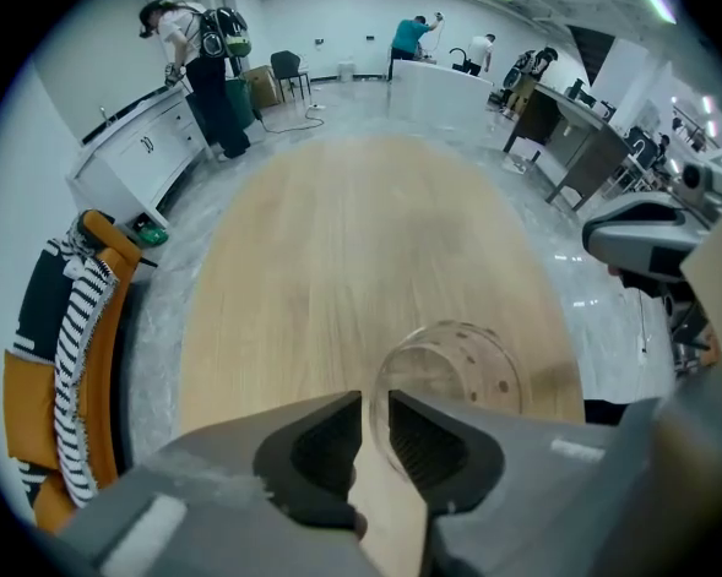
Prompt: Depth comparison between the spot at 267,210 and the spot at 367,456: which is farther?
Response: spot at 267,210

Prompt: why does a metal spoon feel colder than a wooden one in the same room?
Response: metal conducts heat away from your hand faster than wood does.

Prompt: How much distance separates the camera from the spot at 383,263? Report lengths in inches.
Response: 8.0

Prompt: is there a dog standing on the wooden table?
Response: no, there isn't

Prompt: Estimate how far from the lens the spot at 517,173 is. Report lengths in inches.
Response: 43.8

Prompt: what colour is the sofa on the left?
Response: orange-brown

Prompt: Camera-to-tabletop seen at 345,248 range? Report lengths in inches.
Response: 8.4

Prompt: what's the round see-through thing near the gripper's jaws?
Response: it looks like a clear glass or plastic cup.

